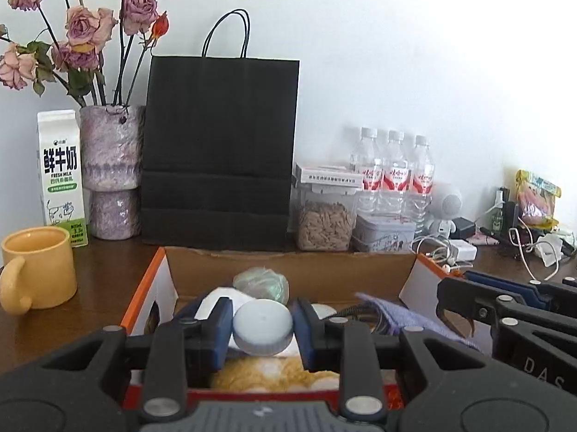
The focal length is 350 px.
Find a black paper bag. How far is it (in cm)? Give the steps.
Location: (218, 141)
Edge pixels: (144, 123), (293, 133)
Span in pixels = √((293 - 144)² + (133 - 123)²) = 149 px
Physical span ≈ 25.1 cm
Depth = focal length · physical span / span in pixels = 350 · 25.1 / 149 = 59.0 cm
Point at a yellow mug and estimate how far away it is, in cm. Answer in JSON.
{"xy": [38, 276], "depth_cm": 33.7}
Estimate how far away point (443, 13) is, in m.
0.613
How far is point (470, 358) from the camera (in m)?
0.073
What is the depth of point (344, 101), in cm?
66.2
